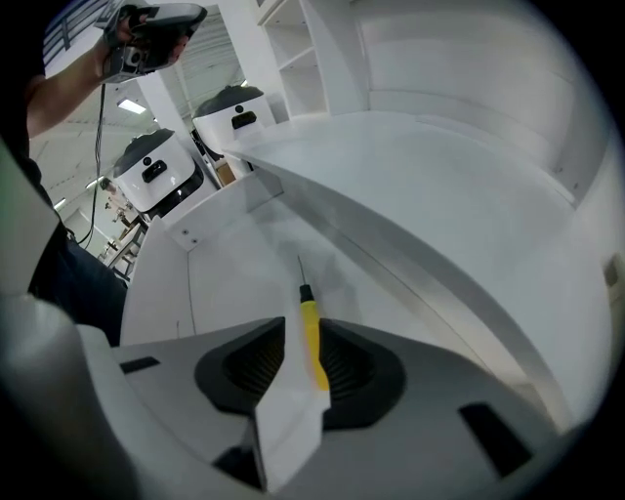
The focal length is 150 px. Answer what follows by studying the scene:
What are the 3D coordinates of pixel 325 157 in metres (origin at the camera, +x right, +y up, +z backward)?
(0.019, 0.094, -0.135)

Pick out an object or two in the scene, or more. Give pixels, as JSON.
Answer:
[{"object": "screwdriver", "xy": [311, 334]}]

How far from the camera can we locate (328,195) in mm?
101

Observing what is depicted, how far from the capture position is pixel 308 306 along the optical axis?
0.173 meters

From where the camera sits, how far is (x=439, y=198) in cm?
7.2

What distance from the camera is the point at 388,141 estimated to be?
0.148 metres

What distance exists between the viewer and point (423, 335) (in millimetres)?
128

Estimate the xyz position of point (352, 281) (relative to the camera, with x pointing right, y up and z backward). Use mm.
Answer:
(60, -43, -189)

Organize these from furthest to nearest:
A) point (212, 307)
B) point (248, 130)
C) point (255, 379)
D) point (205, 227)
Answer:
point (248, 130) > point (205, 227) > point (212, 307) > point (255, 379)

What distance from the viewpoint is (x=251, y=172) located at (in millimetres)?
300

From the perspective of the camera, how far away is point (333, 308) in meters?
0.175

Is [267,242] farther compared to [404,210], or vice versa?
[267,242]

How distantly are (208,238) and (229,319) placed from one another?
0.720 ft

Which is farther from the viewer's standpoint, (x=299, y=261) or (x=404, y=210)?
(x=299, y=261)

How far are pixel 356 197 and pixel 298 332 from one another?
162mm

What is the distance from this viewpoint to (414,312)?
0.146m

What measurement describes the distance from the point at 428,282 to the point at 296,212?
25.6 cm

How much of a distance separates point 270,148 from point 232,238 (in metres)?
0.193
